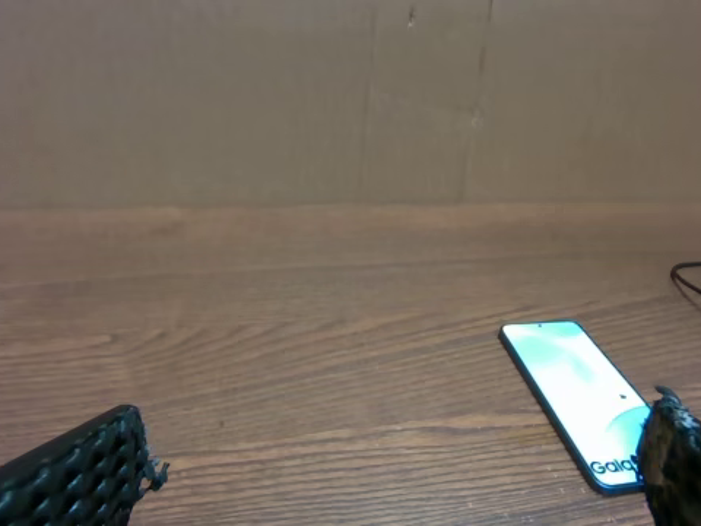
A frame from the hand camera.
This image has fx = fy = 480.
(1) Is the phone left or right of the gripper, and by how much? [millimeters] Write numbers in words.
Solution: One hundred fifty-two millimetres right.
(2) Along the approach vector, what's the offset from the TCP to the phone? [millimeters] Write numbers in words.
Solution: One hundred eighty-one millimetres.
